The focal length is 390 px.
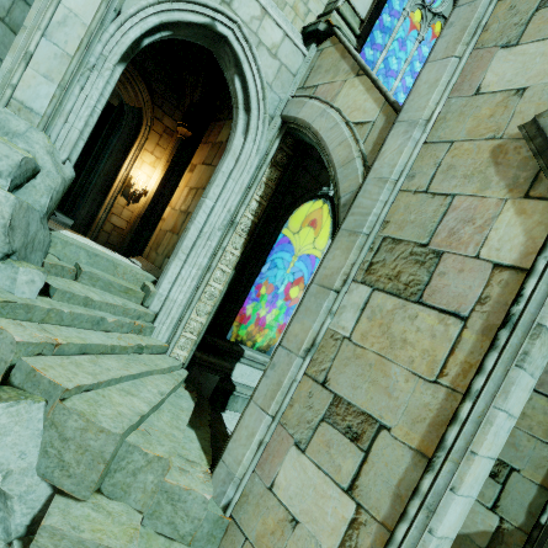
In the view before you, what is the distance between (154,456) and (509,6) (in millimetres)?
7012

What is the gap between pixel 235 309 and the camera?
9.12 m

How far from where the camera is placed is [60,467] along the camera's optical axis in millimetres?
4109

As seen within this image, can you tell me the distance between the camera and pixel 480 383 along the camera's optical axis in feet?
11.9

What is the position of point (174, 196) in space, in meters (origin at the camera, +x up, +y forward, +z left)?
(2.43, 12.31, 3.18)

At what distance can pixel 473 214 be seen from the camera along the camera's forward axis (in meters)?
4.40

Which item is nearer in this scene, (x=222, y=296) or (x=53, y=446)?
(x=53, y=446)

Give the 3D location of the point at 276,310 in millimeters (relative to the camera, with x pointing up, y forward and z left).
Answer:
(-1177, 12419, -33)

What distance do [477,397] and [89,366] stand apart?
459 cm

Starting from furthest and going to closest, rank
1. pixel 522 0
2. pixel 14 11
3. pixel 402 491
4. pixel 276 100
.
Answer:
pixel 276 100, pixel 14 11, pixel 522 0, pixel 402 491

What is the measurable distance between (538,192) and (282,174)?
16.5ft

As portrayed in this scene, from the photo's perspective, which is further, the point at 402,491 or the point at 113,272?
the point at 113,272

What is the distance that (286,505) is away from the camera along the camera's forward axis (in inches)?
175

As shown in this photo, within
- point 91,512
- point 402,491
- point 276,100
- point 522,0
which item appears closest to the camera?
point 402,491

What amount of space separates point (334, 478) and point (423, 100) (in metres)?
4.84

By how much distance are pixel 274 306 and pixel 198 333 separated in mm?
4827

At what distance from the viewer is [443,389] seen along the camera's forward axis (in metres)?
3.85

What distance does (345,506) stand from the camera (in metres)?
4.00

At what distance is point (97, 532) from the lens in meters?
3.90

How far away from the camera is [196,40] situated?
7.17 metres

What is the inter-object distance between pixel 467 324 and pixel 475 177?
1.69 metres

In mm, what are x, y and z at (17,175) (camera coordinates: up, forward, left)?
(1331, 5128, 3477)

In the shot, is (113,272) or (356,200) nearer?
(356,200)
